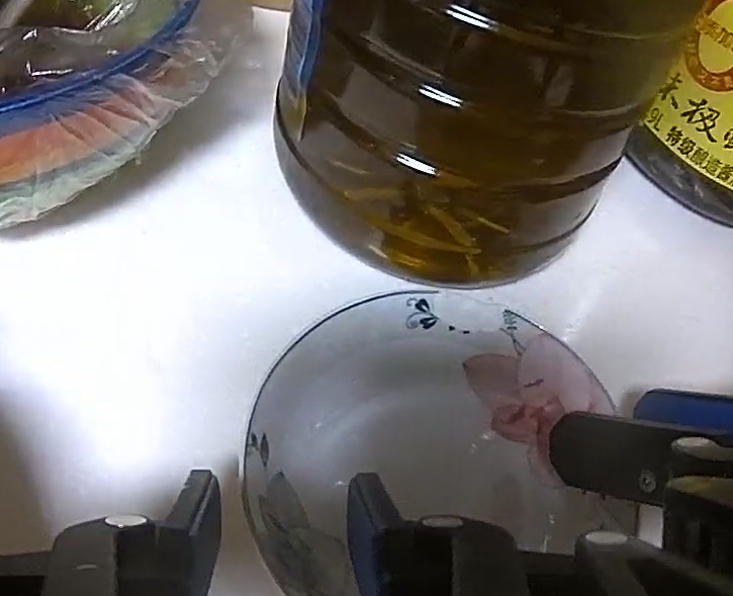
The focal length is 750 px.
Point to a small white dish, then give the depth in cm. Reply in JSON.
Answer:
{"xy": [408, 430], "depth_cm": 19.0}

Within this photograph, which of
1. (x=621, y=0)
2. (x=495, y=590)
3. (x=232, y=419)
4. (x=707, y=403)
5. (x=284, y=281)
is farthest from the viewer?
(x=284, y=281)

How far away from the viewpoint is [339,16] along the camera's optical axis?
177 mm

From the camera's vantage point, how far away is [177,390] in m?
0.20

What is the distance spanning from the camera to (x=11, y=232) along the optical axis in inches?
8.43

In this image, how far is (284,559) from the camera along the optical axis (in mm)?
167

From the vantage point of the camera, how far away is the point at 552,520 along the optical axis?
0.621 ft

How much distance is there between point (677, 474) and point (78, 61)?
0.556ft

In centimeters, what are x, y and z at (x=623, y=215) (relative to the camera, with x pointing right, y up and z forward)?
(9.8, 3.1, 27.6)

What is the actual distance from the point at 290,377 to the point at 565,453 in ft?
0.24

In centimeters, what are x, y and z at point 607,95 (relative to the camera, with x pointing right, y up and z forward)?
(6.1, 5.1, 18.0)

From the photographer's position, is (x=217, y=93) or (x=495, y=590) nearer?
(x=495, y=590)

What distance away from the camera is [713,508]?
12.5 cm

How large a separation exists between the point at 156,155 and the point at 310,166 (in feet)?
0.20

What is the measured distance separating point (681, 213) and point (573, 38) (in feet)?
0.49

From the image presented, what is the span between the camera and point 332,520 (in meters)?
0.18

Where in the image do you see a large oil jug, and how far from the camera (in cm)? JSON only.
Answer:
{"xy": [469, 69], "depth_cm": 17.0}

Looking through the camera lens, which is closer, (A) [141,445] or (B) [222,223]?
(A) [141,445]

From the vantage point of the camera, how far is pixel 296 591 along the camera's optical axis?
0.17m
